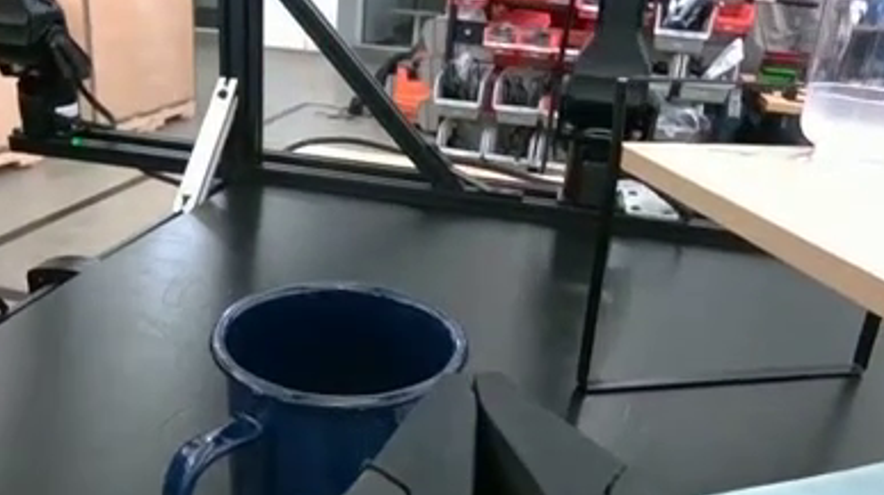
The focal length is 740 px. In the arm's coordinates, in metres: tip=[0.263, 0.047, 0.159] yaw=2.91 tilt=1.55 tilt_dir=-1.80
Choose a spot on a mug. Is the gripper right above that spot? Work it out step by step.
Mug: pixel (334, 352)
Going straight down, the gripper lands: below the image
Gap right in the image: about -0.033 m
Gap up in the image: about 0.220 m
Image right, in the arm's axes = (cos(yaw), sin(yaw)) = (cos(2.91), sin(2.91)) = (-0.973, 0.230)
Image up, in the arm's axes = (-sin(yaw), cos(yaw)) = (-0.230, -0.973)
Move = gap right * image right + gap up * image up = -0.033 * (-0.973, 0.230) + 0.220 * (-0.230, -0.973) = (-0.018, -0.222) m
New position = tip + move = (0.263, 0.047) + (-0.018, -0.222) = (0.245, -0.175) m
Distance to move = sqrt((-0.018)^2 + (-0.222)^2) = 0.223 m
Lined up (within 0.02 m)? 0.223 >= 0.02, so no
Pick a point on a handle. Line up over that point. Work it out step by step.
Handle: pixel (213, 445)
Going straight down, the gripper lands: below the image
Gap right in the image: about -0.069 m
Gap up in the image: about 0.129 m
Image right, in the arm's axes = (cos(yaw), sin(yaw)) = (cos(2.91), sin(2.91)) = (-0.973, 0.230)
Image up, in the arm's axes = (-sin(yaw), cos(yaw)) = (-0.230, -0.973)
Move = gap right * image right + gap up * image up = -0.069 * (-0.973, 0.230) + 0.129 * (-0.230, -0.973) = (0.037, -0.141) m
New position = tip + move = (0.263, 0.047) + (0.037, -0.141) = (0.300, -0.094) m
Distance to move = sqrt(0.037^2 + (-0.141)^2) = 0.146 m
Lined up already (within 0.02 m)? 0.146 >= 0.02, so no
